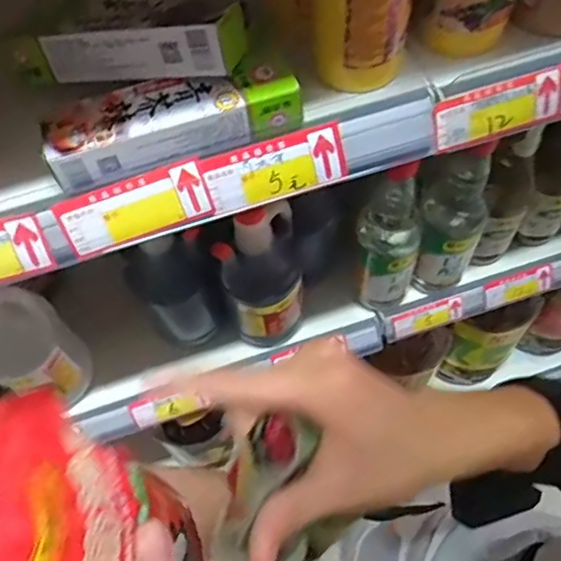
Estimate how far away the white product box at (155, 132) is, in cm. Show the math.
Edges: (44, 156), (299, 82)
Actual size ≈ 15.6 cm
Size in the image = √((299 − 44)² + (156 − 82)²) = 266 px
Focal length ≈ 580 px
Depth = focal length × actual size / size in the image = 580 × 15.6 / 266 = 34.0 cm
